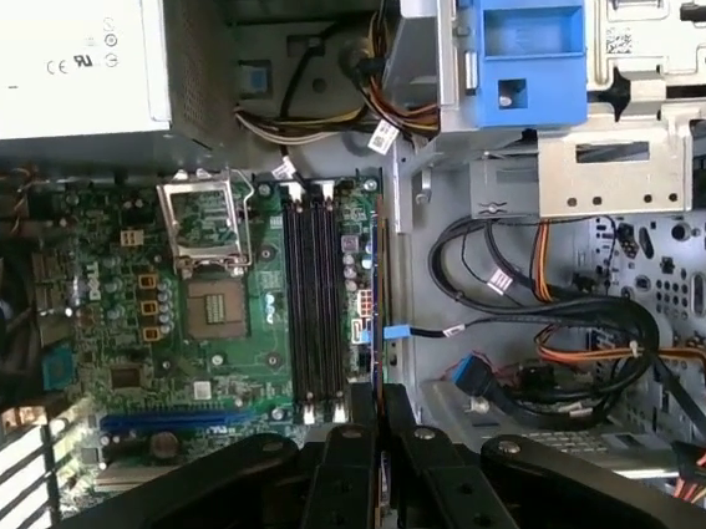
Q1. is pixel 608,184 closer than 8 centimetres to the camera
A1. No.

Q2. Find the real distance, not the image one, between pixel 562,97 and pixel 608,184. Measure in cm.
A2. 4.0 centimetres.

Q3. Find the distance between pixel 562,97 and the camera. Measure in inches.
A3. 7.2 inches.

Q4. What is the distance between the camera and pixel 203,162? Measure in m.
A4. 0.282 metres.

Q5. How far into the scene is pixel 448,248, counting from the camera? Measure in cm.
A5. 35.6 centimetres.

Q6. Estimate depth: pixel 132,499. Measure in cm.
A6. 8.7 centimetres.

